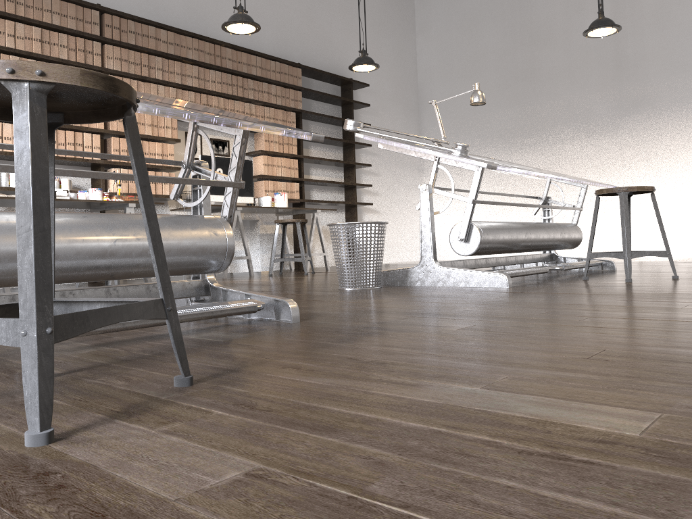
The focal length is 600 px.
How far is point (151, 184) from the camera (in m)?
5.593
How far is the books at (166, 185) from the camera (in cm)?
573.6
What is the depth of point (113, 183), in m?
5.330
